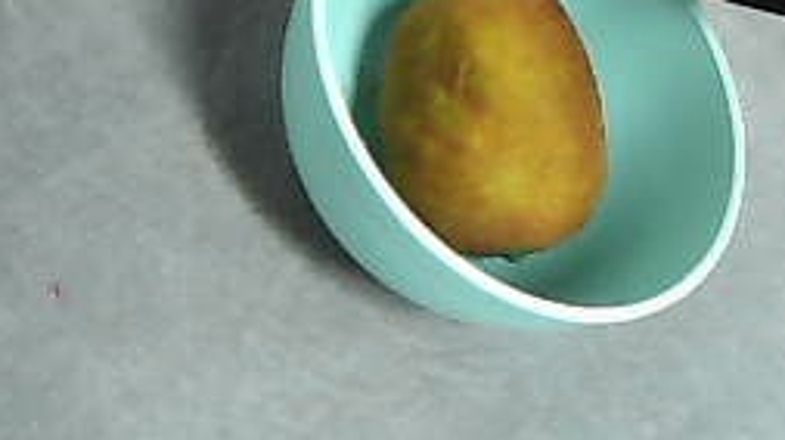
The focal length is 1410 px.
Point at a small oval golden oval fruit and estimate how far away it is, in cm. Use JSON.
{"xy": [491, 128], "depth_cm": 32.6}
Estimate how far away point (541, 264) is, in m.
0.354
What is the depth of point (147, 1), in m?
0.348
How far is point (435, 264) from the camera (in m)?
0.300
